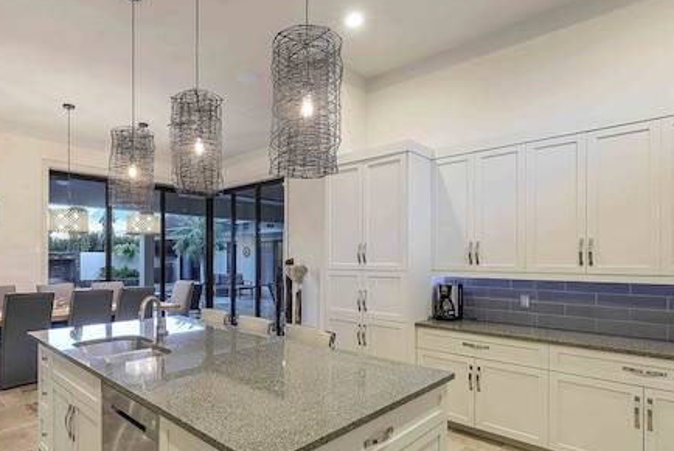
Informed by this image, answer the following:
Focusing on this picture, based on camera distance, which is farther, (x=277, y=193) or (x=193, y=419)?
(x=277, y=193)

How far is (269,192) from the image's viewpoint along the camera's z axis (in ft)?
22.3

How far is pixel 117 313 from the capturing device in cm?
439

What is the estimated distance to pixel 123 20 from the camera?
3287 mm

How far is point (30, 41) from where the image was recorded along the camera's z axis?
3.43 m

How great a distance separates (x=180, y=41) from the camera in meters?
3.66

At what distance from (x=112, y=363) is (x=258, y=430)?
42.7 inches

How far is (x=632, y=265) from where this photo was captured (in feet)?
9.89

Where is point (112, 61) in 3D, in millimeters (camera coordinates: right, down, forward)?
(-2166, -1561, 3870)

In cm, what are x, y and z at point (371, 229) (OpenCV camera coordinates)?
(28, 5, 376)

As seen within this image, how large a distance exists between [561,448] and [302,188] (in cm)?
376

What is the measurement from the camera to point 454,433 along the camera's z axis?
3.41 meters

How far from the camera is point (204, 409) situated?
137cm

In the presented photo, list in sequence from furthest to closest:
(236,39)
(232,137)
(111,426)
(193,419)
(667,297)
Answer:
(232,137)
(236,39)
(667,297)
(111,426)
(193,419)

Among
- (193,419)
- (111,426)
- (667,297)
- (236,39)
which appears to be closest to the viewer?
(193,419)

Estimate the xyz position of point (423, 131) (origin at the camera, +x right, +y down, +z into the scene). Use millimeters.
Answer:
(791, -891, 4321)

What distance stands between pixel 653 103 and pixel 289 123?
2.61m

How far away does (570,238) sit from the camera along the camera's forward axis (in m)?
3.24

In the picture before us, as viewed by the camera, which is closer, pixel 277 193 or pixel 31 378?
pixel 31 378

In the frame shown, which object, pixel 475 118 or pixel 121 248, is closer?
pixel 475 118

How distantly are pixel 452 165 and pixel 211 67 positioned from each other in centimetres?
249

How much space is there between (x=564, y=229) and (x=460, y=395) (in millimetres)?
1463

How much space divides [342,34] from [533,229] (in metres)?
2.26
